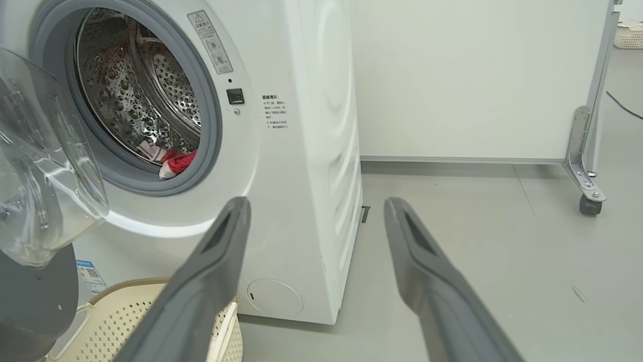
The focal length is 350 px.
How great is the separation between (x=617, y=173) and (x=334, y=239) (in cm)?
99.6

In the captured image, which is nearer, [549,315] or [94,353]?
[94,353]

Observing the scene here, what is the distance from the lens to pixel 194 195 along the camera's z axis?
57.6 cm

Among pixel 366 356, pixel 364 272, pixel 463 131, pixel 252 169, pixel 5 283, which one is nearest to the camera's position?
pixel 5 283

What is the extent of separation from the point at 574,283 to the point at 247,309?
67.9 cm

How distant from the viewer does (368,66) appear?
3.273 feet

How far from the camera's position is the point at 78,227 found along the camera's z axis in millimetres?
408

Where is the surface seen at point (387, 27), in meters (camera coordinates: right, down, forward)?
(0.169, -0.403, 0.937)

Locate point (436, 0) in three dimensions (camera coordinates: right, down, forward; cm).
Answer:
(28.0, -44.4, 88.3)

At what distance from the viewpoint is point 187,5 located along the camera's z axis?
16.84 inches

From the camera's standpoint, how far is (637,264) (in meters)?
0.749

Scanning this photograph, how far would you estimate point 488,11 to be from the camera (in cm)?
87.2

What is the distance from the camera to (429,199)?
3.473 feet

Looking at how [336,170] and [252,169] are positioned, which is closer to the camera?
[252,169]

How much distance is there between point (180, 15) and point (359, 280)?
618 mm

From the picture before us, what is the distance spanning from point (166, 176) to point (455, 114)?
31.38 inches

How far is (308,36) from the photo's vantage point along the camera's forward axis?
46.7 cm

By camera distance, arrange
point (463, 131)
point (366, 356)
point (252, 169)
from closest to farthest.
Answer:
point (252, 169) → point (366, 356) → point (463, 131)

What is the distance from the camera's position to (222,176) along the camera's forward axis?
544mm

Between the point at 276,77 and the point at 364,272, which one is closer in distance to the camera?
the point at 276,77

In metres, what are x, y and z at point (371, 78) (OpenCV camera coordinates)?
(0.137, -0.295, 1.010)

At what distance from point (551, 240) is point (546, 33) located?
50.0 centimetres

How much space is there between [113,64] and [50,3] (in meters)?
0.259
